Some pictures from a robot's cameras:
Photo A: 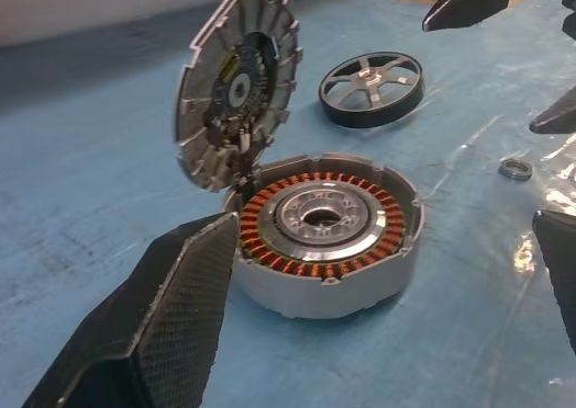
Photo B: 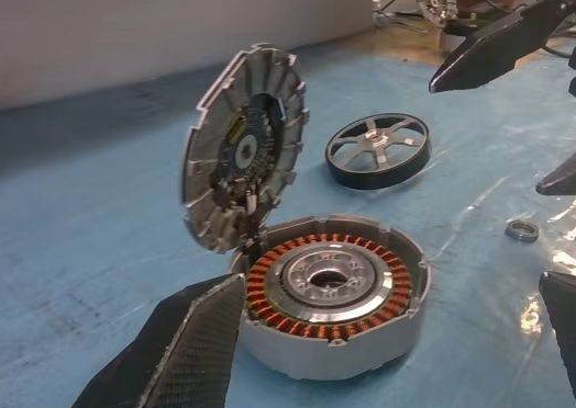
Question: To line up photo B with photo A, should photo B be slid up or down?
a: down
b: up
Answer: b

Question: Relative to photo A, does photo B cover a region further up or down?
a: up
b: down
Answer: a

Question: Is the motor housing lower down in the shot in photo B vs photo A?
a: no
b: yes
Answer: b

